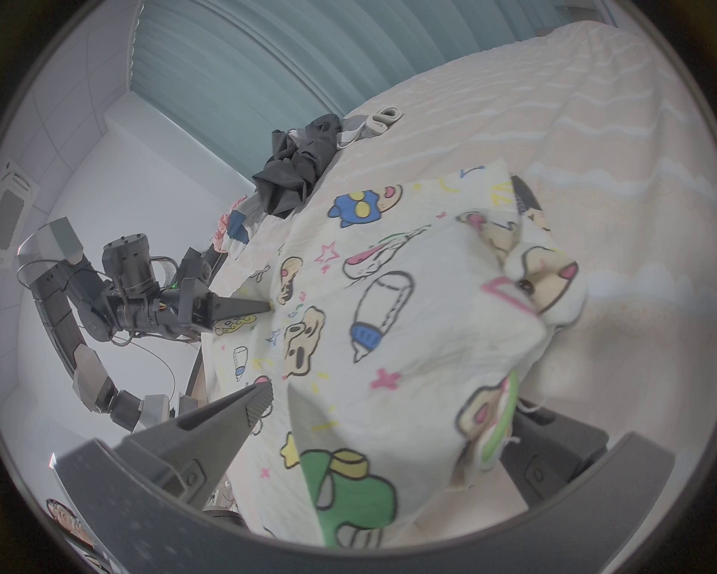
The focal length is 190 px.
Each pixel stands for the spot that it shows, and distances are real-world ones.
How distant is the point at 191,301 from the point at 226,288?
49.3 cm

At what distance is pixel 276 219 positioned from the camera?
52.7 centimetres

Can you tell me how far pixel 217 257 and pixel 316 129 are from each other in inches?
83.83

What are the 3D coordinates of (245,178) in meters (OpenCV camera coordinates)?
(-1.437, -1.382, 2.055)

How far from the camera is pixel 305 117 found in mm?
1202

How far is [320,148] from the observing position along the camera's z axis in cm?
42.0

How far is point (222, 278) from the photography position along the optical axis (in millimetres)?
720

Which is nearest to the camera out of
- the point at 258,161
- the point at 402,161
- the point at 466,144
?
the point at 466,144

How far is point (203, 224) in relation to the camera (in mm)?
1885

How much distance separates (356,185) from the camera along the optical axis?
27.2cm

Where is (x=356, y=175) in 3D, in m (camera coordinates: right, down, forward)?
(-0.003, -0.184, 0.294)

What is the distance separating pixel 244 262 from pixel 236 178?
7.410 feet

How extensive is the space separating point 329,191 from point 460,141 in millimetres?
238

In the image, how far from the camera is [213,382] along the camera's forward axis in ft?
0.991

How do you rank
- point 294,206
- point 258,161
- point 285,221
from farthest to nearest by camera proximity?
point 258,161
point 285,221
point 294,206

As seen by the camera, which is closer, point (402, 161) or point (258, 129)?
point (402, 161)

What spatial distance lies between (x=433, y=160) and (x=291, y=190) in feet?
1.004

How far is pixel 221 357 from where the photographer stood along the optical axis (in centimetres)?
18.3

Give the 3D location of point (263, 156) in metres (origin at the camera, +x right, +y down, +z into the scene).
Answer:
(-0.993, -1.376, 1.673)

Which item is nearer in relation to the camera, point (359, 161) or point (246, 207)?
point (359, 161)

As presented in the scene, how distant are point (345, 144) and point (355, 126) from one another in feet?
0.194

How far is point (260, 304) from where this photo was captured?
0.705ft

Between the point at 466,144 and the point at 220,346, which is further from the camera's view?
the point at 220,346
